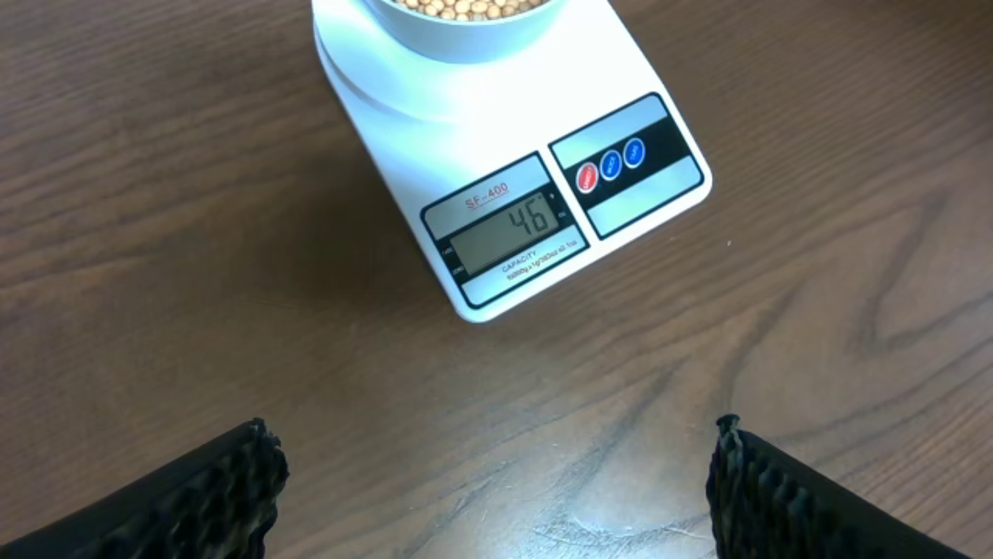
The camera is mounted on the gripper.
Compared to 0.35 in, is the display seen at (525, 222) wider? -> Yes.
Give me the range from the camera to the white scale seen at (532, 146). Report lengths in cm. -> 25 cm from the camera.
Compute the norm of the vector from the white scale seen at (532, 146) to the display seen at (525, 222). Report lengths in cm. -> About 4 cm.
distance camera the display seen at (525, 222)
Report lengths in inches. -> Close to 10 in.
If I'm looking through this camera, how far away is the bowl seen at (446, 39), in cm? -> 21 cm or so.
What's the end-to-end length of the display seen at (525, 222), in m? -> I make the display seen at (525, 222) about 0.05 m.
